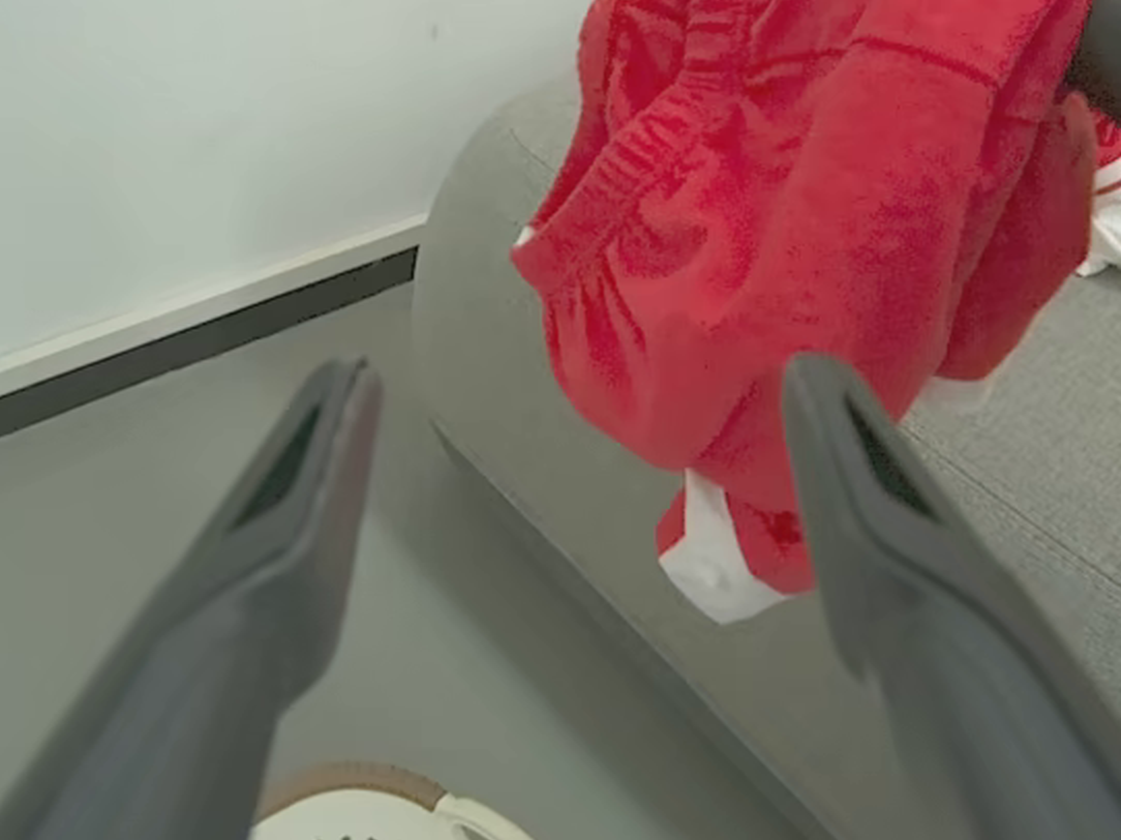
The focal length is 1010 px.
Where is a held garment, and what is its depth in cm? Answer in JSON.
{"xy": [822, 158], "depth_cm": 20.4}
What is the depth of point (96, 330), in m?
0.79
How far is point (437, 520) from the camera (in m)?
0.78
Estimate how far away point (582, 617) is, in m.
0.73
